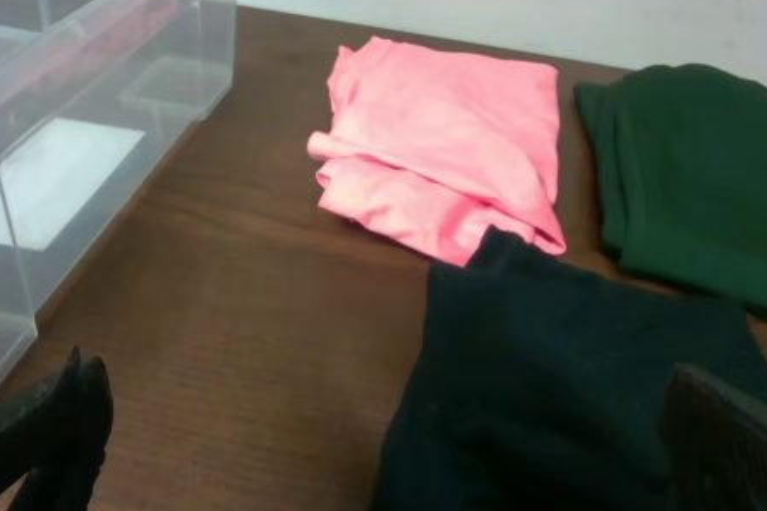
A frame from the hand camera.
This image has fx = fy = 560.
Would the black garment at pixel column 520, row 434 require a move to the left to line up with the stationary gripper? Return a boolean.

True

Compared with the green garment at pixel column 723, row 213, is the black garment at pixel column 520, row 434 on the right or the left in the picture?

Left

So to get the black garment at pixel column 520, row 434 to the green garment at pixel column 723, row 213, are we moving it closer to the camera or farther from the camera?

Farther

Which way does the black garment at pixel column 520, row 434 have to go in the picture to reach the green garment at pixel column 723, row 213? Up or down?

Up

